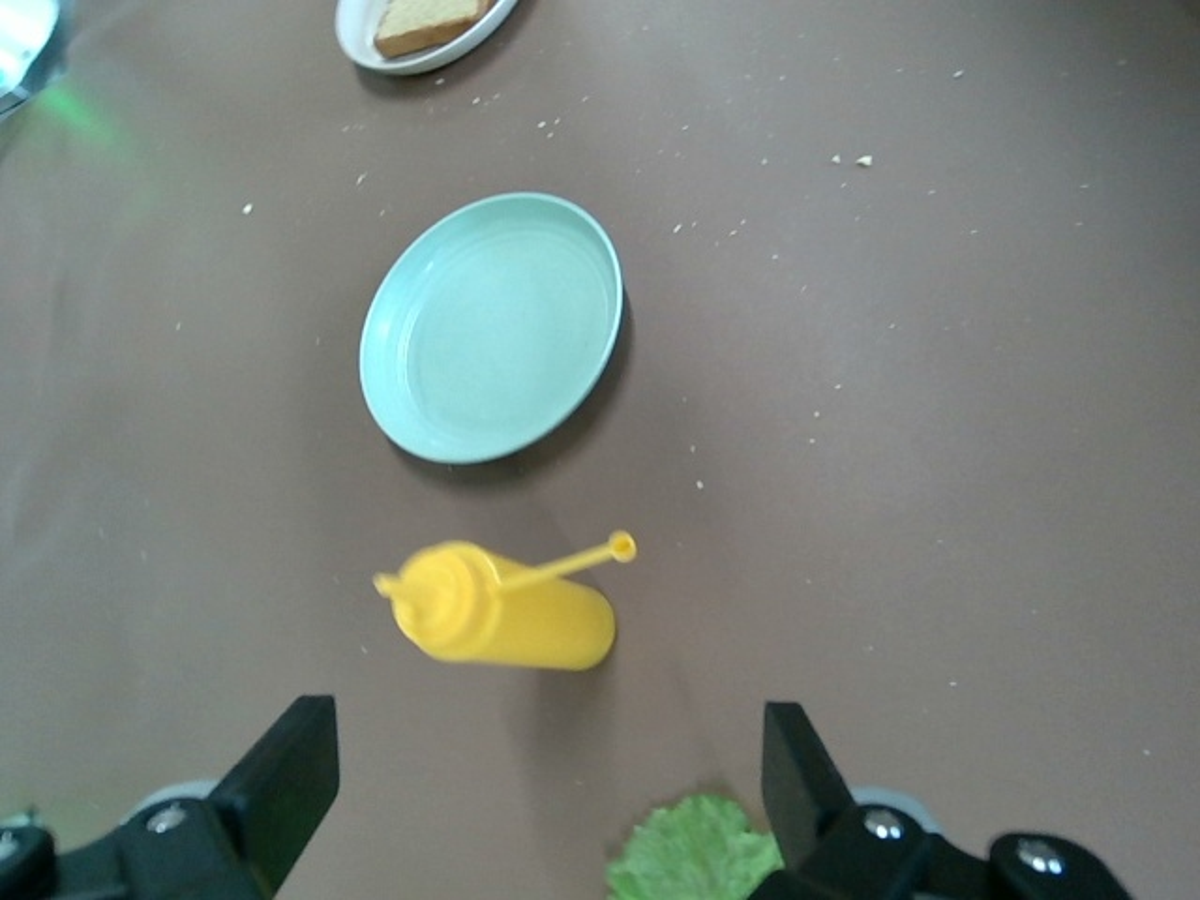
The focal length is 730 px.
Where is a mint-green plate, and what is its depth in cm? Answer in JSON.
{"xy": [494, 319], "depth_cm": 51.0}
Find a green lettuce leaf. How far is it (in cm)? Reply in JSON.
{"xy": [698, 852], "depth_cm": 35.4}
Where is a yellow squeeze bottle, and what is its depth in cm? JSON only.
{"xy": [469, 604], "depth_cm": 28.4}
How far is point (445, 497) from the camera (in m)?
0.484
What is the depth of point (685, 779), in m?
0.376
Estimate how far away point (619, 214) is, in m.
0.505
